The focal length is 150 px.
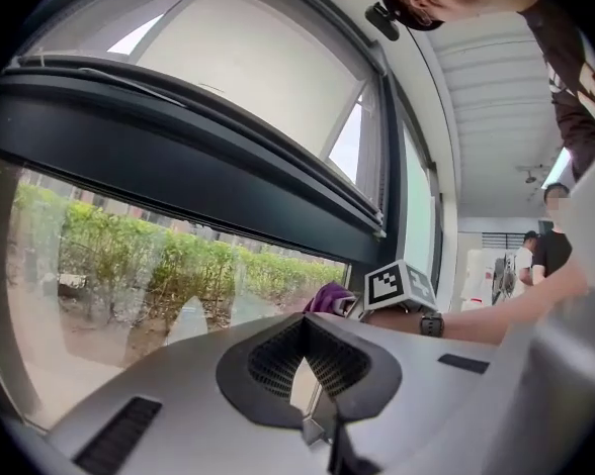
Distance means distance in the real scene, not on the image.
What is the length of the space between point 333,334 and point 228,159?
174mm

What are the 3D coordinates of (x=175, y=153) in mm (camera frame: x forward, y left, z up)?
(111, 113, 78)

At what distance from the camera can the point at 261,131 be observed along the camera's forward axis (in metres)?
0.15

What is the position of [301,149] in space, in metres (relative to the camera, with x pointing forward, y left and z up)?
(0.179, -0.004, 0.113)

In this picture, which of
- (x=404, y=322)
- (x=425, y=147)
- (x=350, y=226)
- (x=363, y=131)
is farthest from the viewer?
(x=425, y=147)

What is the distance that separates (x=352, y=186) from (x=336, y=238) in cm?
9.7

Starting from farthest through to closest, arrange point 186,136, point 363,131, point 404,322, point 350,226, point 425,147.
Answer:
point 425,147, point 363,131, point 350,226, point 404,322, point 186,136

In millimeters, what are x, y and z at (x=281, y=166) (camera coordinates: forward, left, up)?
(161, 18, 79)

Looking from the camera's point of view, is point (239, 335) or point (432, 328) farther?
point (432, 328)

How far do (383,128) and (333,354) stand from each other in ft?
1.85

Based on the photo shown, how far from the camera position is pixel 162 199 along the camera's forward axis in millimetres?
110

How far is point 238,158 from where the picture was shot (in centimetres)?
14.3

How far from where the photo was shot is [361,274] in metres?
0.38

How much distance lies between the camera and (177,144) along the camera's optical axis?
0.360ft

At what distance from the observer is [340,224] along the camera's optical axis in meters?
0.25

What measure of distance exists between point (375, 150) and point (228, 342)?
519mm

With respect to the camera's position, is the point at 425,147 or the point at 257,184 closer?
the point at 257,184

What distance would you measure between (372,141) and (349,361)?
53.5 cm

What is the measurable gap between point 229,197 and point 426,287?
28.2 cm

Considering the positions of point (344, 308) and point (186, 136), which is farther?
point (344, 308)

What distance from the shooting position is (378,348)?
0.06 m

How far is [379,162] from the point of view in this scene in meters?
0.36

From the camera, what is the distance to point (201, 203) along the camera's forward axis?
13.1 cm
